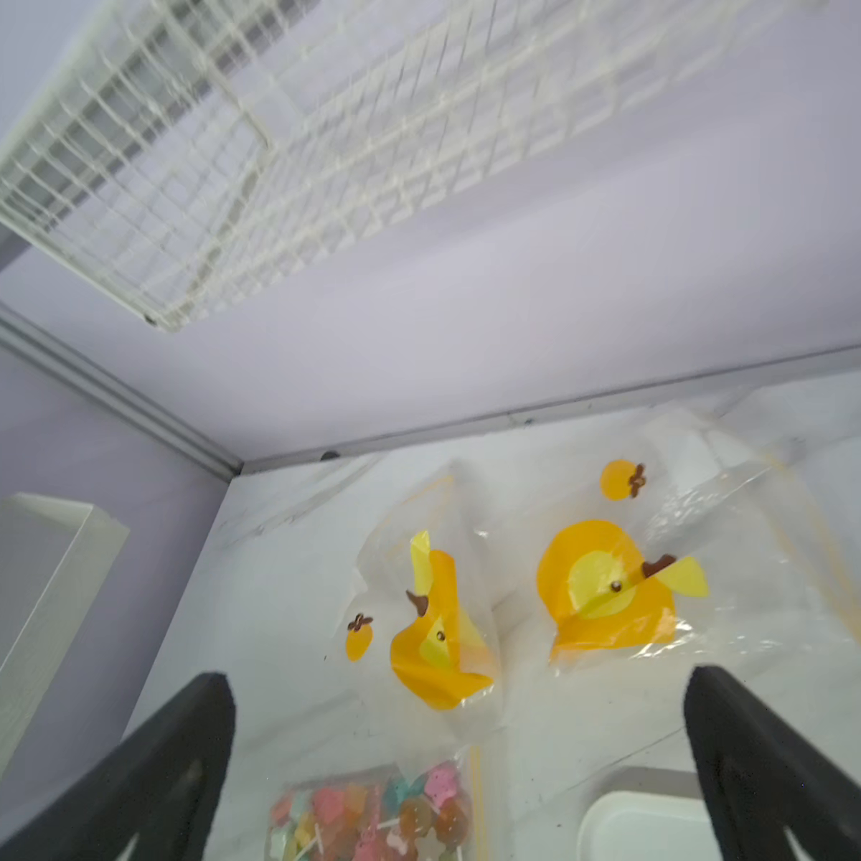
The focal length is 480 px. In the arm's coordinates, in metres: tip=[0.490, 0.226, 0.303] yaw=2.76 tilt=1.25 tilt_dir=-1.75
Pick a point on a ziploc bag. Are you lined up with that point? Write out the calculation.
Ziploc bag: pixel (420, 641)
Going straight down, the gripper lands at: (707, 817)
Offset right in the image ≈ -0.169 m
Offset up in the image ≈ 0.105 m
Image right, in the arm's axes = (cos(yaw), sin(yaw)) = (cos(2.76), sin(2.76)) = (-0.928, 0.372)
Image up, in the arm's axes = (-sin(yaw), cos(yaw)) = (-0.372, -0.928)
Move = offset right × image right + offset up × image up = -0.169 × (-0.928, 0.372) + 0.105 × (-0.372, -0.928) = (0.118, -0.160) m
New position = tip + move = (0.490, 0.226) + (0.118, -0.160) = (0.608, 0.066) m
Length of the move = √(0.118² + (-0.160)²) = 0.199 m
Lined up (within 0.02 m)? 0.199 ≥ 0.02, so no
